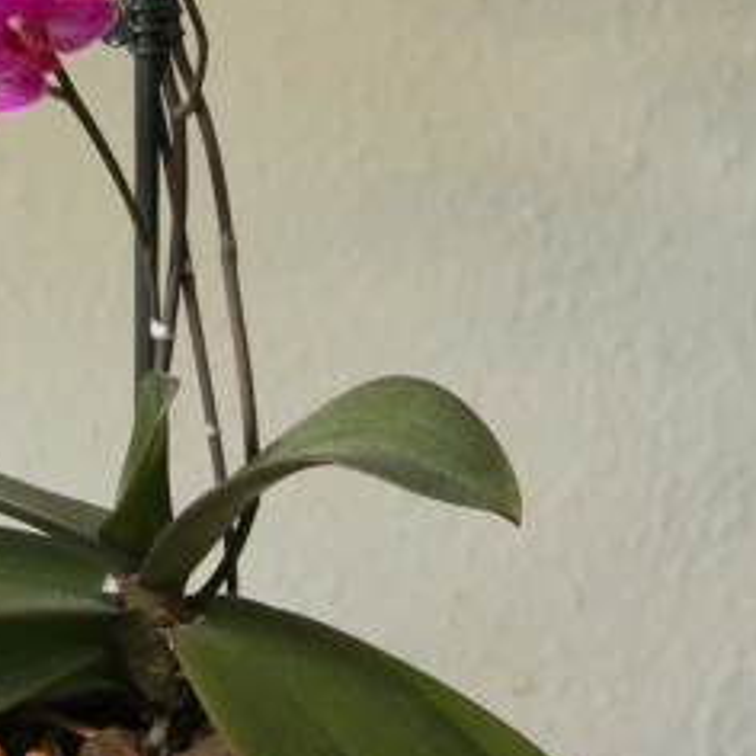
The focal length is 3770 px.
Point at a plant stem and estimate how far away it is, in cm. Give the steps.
Location: (187, 280)
Edges: (168, 65), (216, 478)
Span in the image = sqrt((216 - 168)^2 + (478 - 65)^2) = 416 px
Physical span: about 11.6 cm
Depth = focal length * physical span / span in the image = 3770 * 11.6 / 416 = 105.1 cm
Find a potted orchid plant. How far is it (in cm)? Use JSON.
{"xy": [40, 607], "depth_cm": 98.6}
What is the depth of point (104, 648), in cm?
100.4
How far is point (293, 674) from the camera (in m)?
0.95
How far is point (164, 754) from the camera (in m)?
1.00
